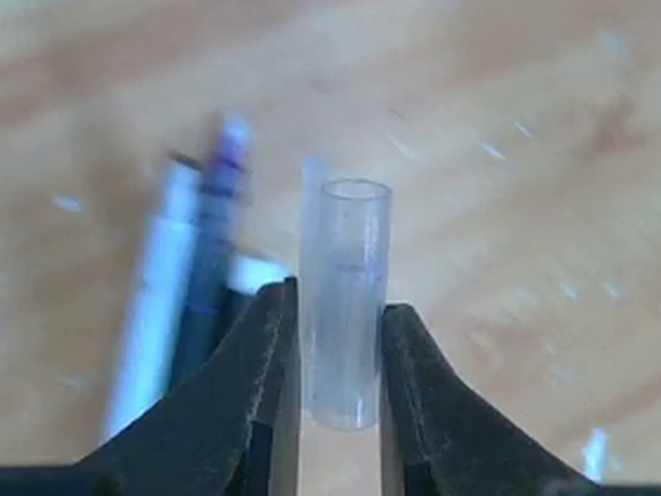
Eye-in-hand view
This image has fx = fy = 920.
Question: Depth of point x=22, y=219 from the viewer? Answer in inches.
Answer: 7.9 inches

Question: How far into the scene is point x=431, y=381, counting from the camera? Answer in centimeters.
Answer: 10.4 centimeters

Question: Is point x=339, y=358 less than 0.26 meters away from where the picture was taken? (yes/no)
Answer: Yes

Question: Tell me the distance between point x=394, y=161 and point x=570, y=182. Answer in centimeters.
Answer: 5.2 centimeters

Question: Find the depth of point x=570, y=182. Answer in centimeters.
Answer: 24.7 centimeters

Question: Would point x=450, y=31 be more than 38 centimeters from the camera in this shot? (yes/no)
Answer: No

